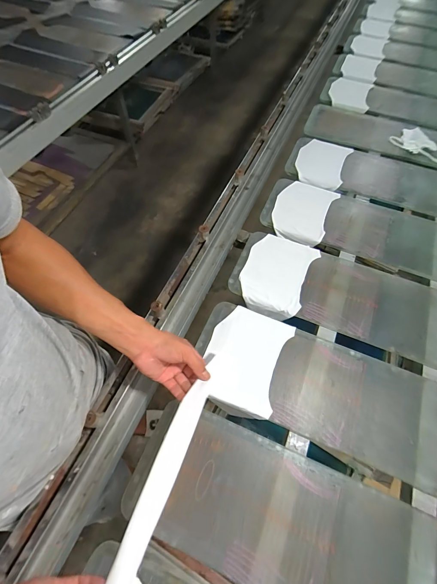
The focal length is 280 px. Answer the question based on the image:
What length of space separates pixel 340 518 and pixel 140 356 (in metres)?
0.414

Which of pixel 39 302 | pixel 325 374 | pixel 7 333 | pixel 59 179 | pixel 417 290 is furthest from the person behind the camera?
pixel 59 179

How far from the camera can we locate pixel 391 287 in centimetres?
65.2

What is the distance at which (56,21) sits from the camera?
125.8 centimetres

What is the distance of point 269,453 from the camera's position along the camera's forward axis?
0.496 m

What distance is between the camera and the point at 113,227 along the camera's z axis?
1.663m

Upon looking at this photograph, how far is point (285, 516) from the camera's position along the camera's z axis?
44.8cm

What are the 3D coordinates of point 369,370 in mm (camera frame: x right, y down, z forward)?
(305, 158, 566)

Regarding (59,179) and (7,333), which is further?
(59,179)

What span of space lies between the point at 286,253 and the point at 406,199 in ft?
1.349

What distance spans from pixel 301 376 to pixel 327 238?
1.222 ft

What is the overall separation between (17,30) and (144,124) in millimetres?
650

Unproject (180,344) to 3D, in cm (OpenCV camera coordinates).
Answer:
(-6.1, 8.3, 44.7)

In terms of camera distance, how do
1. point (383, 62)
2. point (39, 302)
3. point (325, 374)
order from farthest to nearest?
point (383, 62) → point (325, 374) → point (39, 302)

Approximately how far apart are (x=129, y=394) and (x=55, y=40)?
147.2 centimetres

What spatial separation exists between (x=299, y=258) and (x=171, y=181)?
1.499 meters

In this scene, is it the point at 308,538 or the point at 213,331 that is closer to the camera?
the point at 308,538

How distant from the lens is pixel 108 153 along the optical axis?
1.631 meters

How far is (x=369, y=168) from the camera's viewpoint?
34.05 inches

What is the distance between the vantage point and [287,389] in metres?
0.548

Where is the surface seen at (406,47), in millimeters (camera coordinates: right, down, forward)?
(749, -971, 1115)

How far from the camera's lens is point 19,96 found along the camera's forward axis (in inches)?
37.29

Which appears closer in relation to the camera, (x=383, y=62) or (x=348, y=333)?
(x=348, y=333)
